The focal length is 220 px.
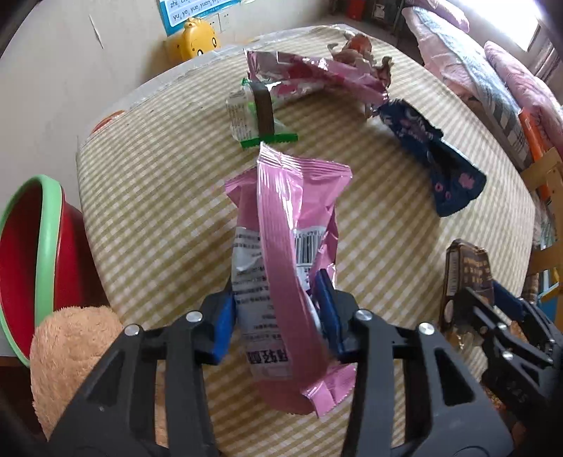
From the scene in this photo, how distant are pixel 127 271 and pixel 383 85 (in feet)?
0.868

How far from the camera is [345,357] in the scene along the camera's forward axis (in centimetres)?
6.4

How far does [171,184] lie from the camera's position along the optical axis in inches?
6.17

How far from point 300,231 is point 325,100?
0.162 metres

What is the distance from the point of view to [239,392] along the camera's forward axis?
108 millimetres

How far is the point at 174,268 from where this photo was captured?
0.442ft

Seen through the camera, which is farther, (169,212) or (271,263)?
(169,212)

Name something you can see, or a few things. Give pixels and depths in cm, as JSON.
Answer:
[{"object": "pink wrapper", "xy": [285, 225], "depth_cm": 9.6}]

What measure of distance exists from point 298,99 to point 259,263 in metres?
0.174

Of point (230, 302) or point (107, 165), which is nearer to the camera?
point (230, 302)

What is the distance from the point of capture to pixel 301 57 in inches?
6.83

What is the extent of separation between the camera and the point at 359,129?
18.4 cm

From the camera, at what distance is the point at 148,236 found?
0.141 m

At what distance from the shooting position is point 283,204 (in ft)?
0.333

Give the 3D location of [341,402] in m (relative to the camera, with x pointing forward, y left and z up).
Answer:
(0.107, -0.043, -0.127)

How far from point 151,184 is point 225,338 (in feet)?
0.464

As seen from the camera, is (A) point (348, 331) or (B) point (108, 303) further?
(B) point (108, 303)

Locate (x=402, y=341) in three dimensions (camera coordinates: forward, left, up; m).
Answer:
(0.064, -0.047, -0.047)
